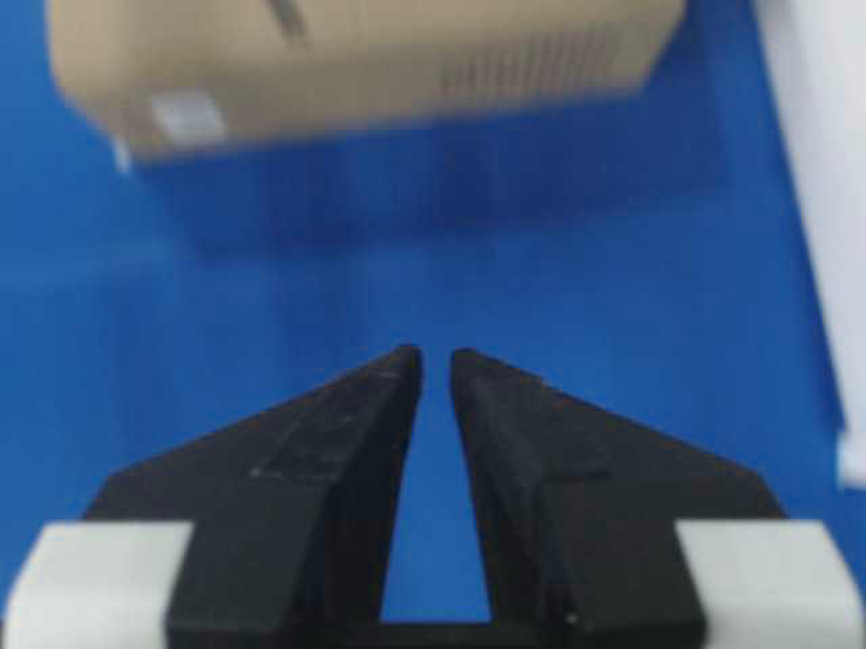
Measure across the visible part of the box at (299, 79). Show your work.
Actual size ~ 20.9 cm
Edge pixels: (56, 79), (642, 79)
Size in the image = 642 - 56 = 586 px
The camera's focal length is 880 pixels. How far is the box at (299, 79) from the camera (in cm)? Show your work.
Depth = focal length * actual size / size in the image = 880 * 20.9 / 586 = 31.4 cm
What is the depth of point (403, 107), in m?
0.333
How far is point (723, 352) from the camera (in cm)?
33.2
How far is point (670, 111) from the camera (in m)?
0.343
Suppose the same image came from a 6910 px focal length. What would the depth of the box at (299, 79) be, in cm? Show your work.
Depth = focal length * actual size / size in the image = 6910 * 20.9 / 586 = 246.4 cm
